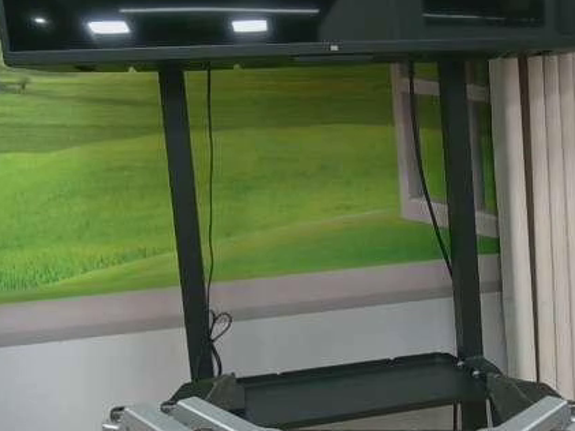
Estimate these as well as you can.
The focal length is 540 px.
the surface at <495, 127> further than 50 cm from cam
yes
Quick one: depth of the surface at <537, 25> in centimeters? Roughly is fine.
89 cm
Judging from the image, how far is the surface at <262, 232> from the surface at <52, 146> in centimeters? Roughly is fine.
43 cm
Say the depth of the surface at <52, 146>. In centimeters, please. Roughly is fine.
108 cm
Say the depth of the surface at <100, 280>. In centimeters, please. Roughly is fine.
108 cm
